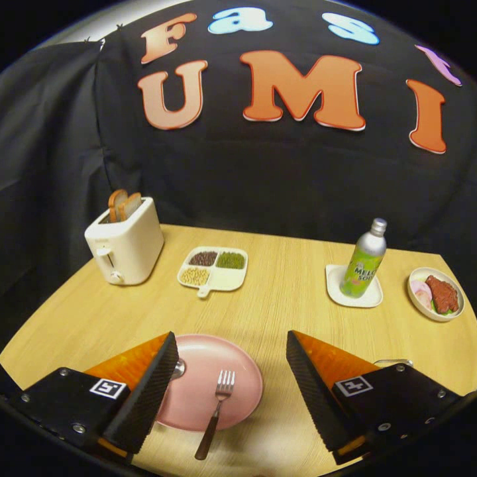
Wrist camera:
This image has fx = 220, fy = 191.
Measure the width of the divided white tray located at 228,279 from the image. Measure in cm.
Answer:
My estimate is 16.6 cm.
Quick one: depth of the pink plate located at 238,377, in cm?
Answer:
The depth is 27.9 cm.
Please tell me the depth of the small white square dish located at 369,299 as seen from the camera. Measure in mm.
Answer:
The camera is 409 mm from the small white square dish located at 369,299.
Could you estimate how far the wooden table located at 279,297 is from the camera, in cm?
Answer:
About 45.2 cm.
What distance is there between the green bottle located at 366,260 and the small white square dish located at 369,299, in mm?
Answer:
Best guess: 130 mm.
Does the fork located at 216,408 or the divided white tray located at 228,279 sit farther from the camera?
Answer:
The divided white tray sits farther back.
